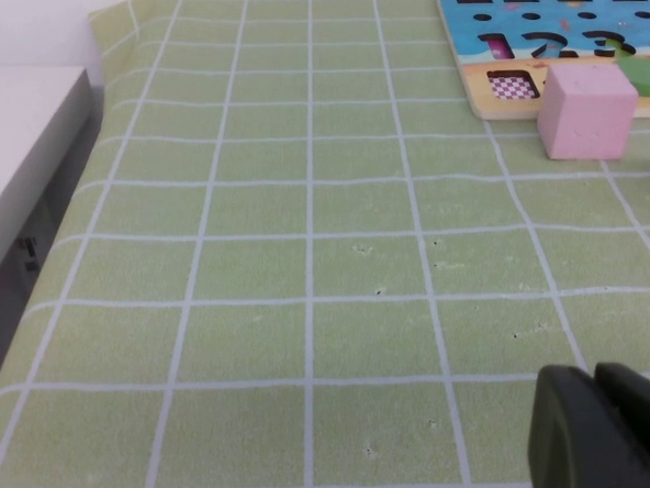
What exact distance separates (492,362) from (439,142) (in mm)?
153

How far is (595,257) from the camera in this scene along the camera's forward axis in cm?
28.1

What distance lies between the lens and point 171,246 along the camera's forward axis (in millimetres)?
288

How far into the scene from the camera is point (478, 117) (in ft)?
1.233

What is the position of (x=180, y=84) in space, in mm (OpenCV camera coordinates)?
(-88, -97, 409)

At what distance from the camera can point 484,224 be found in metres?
0.299

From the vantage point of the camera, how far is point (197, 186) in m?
0.324

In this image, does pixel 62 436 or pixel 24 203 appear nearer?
pixel 62 436

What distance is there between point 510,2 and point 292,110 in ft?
0.722

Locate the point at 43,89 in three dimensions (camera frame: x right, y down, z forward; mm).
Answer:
(-189, -104, 456)

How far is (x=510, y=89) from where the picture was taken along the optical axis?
1.279 feet

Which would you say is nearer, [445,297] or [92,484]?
[92,484]

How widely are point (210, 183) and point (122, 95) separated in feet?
0.365

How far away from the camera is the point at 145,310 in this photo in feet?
0.845

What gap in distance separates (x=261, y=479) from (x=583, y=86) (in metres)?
0.236

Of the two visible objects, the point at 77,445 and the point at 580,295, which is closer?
the point at 77,445

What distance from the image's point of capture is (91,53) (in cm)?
54.3

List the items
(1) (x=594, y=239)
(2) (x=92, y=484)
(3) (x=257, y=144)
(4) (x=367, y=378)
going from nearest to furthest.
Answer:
(2) (x=92, y=484) → (4) (x=367, y=378) → (1) (x=594, y=239) → (3) (x=257, y=144)

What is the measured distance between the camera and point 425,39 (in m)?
0.464

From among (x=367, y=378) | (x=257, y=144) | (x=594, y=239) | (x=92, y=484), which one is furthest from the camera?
(x=257, y=144)

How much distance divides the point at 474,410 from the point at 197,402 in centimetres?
9.2

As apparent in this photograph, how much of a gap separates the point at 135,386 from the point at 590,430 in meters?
0.173

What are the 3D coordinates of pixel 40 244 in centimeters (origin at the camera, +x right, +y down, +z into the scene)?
(-18.8, 0.0, 44.7)
